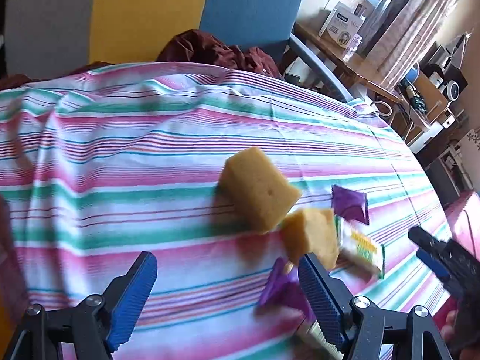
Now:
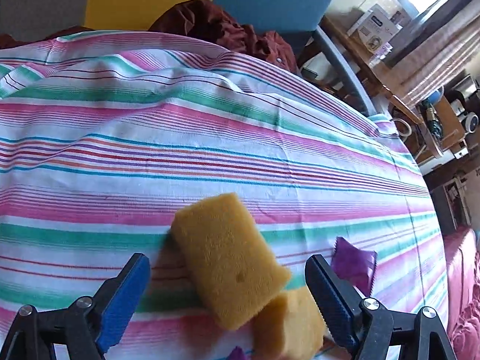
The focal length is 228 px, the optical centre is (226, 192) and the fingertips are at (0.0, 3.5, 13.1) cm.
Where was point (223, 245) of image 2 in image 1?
[256, 176]
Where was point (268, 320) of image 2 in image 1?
[293, 229]
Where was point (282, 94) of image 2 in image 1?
[272, 94]
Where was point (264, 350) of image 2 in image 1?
[297, 250]
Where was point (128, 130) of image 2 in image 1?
[177, 127]
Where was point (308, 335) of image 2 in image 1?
[326, 241]
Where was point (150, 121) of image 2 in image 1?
[189, 121]
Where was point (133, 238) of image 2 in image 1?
[195, 190]
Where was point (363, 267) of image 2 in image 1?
[357, 200]
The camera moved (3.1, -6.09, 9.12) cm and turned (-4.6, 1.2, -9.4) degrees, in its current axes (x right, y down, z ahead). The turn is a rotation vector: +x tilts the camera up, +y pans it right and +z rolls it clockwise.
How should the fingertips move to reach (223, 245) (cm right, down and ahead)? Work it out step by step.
Match in image 1: (256, 176)
Lens distortion: small
With the camera's turn undone = (256, 176) rotated by (4.6, -1.2, 9.4) degrees = (255, 162)
Parallax in y = 162 - 245 = -83 px
Pixels from centre = 162 - 192 = -30 px
Depth = (focal length × move down - pixels from centre × move ahead) / parallax = (228 × (-6.09) - (-30) × 9.12) / (-83) = (-1388.52 - (-273.6)) / (-83) = -1114.92 / (-83) = 13.4 cm
Right of the camera = (x - centre x) × depth / focal length = (223 - 226) × 13.4 / 228 = -0.2 cm
Down from the camera = (y - centre y) × depth / focal length = (245 - 192) × 13.4 / 228 = 3.1 cm
From the fingertips = (right, down, depth) - fingertips = (-0.2, 3.1, 13.4) - (0.0, 3.5, 13.1) = (-0.2, -0.4, 0.3) cm
If I closed now, would that point be between the fingertips? maybe
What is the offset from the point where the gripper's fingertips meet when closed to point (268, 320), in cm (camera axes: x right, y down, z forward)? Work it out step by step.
Match in image 1: (293, 229)
Lens distortion: too large to triangulate
Estimated depth ≈ 15.1 cm
Right of the camera ≈ 3.1 cm
Down from the camera ≈ 9.7 cm
From the fingertips = (right, down, depth) - fingertips = (3.1, 9.7, 15.1) - (0.0, 3.5, 13.1) = (3.1, 6.2, 2.0) cm
If I closed now, would that point be between the fingertips? no
